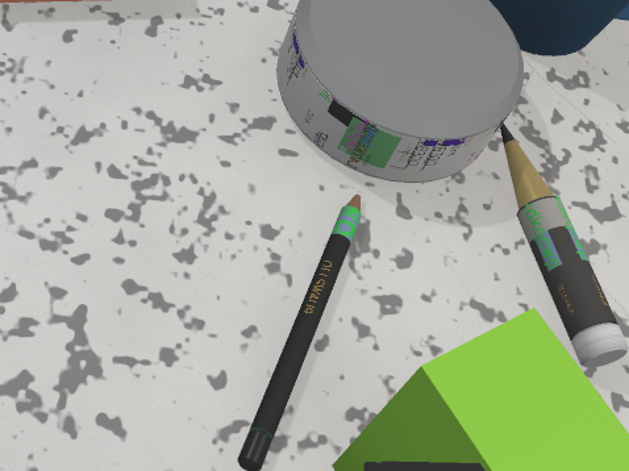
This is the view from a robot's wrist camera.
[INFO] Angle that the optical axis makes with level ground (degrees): 55
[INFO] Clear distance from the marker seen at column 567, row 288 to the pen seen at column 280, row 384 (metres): 0.057
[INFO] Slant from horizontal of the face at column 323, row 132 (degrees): 90
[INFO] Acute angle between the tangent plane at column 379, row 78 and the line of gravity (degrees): 90
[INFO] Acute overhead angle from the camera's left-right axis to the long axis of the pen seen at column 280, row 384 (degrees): 70
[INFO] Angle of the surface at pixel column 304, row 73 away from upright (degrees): 1
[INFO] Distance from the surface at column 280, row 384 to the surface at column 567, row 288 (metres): 0.106
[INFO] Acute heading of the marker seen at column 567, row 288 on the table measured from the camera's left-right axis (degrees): 74
